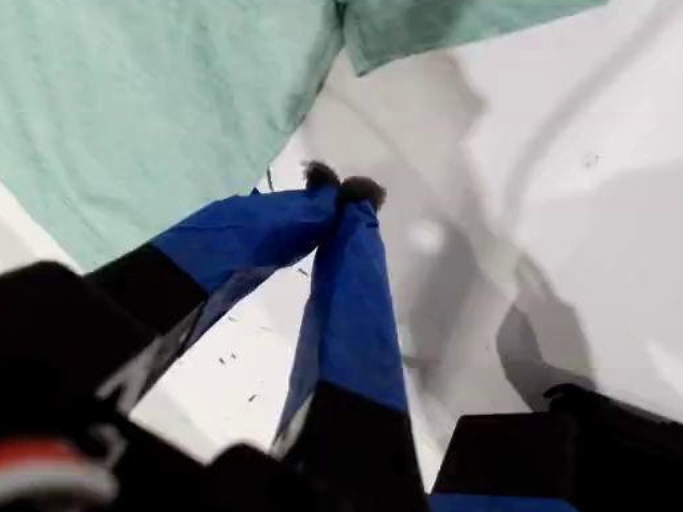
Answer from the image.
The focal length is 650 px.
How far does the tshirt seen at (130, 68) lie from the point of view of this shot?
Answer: 30.5 cm
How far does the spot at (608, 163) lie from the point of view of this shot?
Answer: 24.0 cm
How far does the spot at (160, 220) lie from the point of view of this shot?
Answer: 33.1 cm
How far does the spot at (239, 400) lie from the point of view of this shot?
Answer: 35.5 cm
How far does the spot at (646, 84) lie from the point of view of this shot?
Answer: 22.7 cm
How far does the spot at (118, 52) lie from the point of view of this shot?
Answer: 30.4 cm
